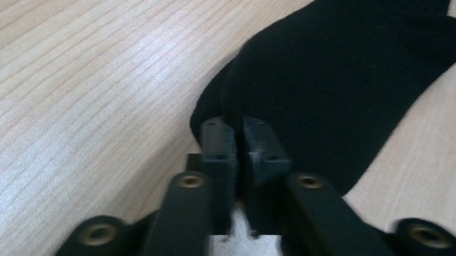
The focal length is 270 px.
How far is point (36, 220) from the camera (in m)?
0.096
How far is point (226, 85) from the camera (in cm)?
11.5
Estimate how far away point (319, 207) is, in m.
0.062
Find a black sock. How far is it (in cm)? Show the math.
Position in the image: (328, 76)
Endpoints: (278, 21), (396, 125)
Size in pixels = √((396 − 278)² + (125 − 21)²) = 157 px
Actual size ≈ 8.8 cm
Distance = focal length × actual size ÷ size in pixels = 270 × 8.8 ÷ 157 = 15.1 cm
